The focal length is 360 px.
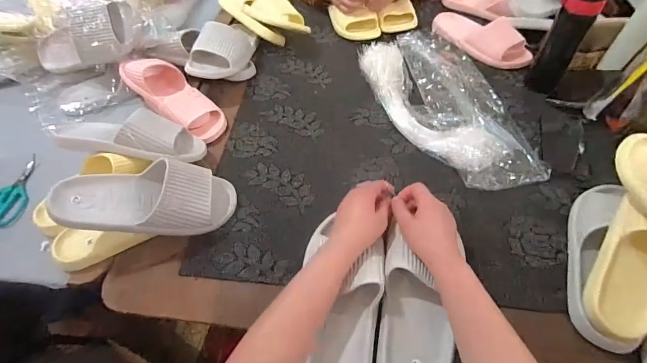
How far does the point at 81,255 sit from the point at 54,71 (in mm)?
534

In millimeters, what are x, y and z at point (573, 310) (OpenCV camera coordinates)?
(336, 174, 501)

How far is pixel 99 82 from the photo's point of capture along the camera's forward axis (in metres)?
0.811

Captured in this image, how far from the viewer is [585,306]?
0.476m

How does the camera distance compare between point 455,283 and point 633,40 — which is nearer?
point 455,283

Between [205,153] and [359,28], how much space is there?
1.729 feet

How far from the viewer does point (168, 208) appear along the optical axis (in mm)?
530

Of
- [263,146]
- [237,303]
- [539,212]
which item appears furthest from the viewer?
[263,146]

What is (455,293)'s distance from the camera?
0.445 metres

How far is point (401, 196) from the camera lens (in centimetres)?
55.2

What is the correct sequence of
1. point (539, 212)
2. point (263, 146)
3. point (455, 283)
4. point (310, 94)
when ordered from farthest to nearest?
point (310, 94)
point (263, 146)
point (539, 212)
point (455, 283)

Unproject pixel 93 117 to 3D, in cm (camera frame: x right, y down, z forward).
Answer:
(-51.6, -14.5, 79.5)

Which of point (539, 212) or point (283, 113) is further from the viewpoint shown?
point (283, 113)

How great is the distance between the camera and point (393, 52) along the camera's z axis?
841mm

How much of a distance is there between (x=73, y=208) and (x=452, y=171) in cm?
61.7

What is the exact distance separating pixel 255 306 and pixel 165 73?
0.517 metres

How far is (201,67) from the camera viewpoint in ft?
2.521

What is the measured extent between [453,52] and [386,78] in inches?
8.11

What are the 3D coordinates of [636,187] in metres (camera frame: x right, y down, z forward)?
(0.396, 0.007, 0.470)

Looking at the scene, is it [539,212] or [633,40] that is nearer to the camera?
[539,212]

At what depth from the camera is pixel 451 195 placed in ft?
2.095

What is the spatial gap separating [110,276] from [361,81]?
61.8 centimetres

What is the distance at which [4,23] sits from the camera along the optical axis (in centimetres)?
80.0
